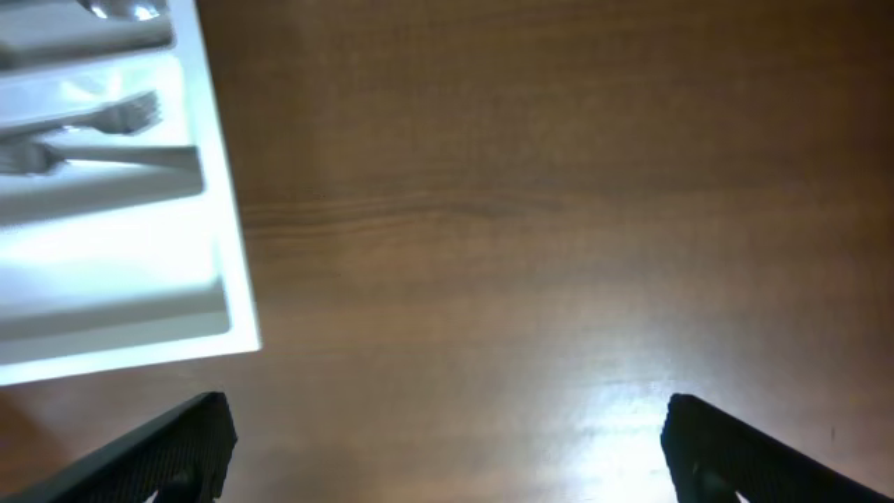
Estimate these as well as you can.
* **gripper centering move for the metal fork near column 122, row 118 (mm; count left and down as positive):** (259, -18)
